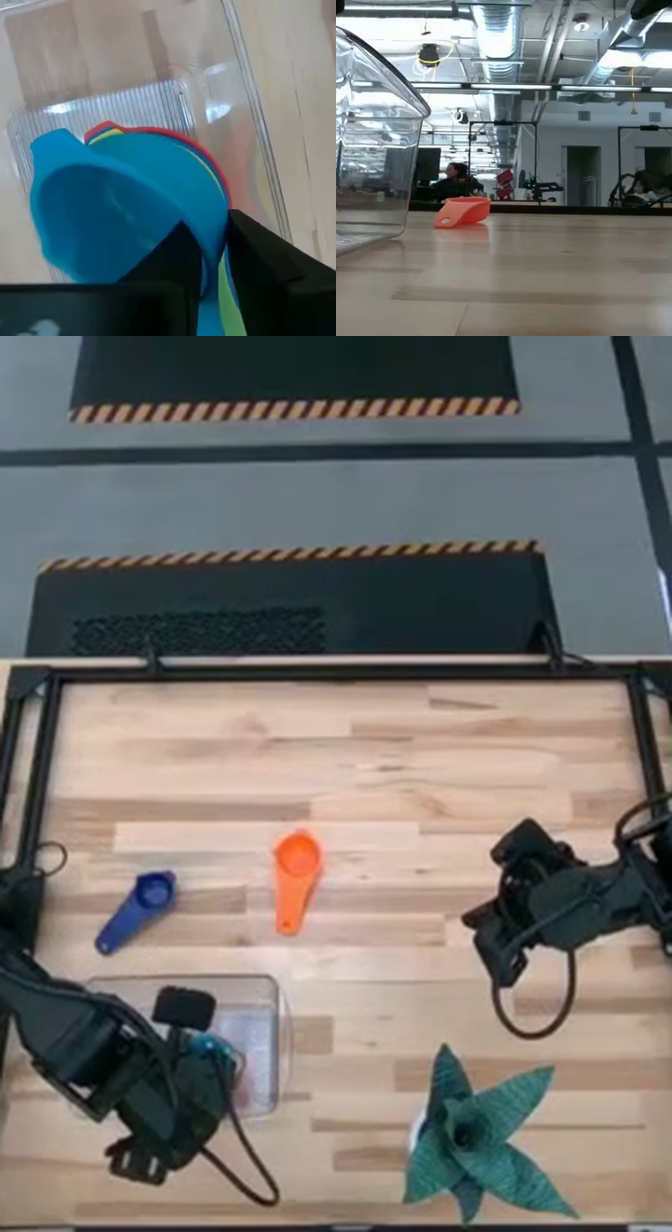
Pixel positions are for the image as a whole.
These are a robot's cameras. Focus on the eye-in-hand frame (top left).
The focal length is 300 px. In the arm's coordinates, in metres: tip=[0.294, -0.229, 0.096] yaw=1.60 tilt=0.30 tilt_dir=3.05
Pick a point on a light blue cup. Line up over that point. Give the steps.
Light blue cup: at (121, 215)
Spot straight below the gripper: (213, 223)
Gap right in the picture ~ -0.036 m
Gap up in the picture ~ 0.000 m
Picture right, in the arm's axes = (cos(yaw), sin(yaw)) = (cos(1.60), sin(1.60)) = (-0.029, 1.000)
Picture up, in the arm's axes = (-sin(yaw), cos(yaw)) = (-1.000, -0.029)
Move = gap right * picture right + gap up * picture up = -0.036 * (-0.029, 1.000) + 0.000 * (-1.000, -0.029) = (0.001, -0.036) m
New position = tip + move = (0.294, -0.229) + (0.001, -0.036) = (0.295, -0.265) m
Length of the move = sqrt(0.001**2 + (-0.036)**2) = 0.036 m
Lined up already (within 0.02 m)? 0.036 >= 0.02, so no
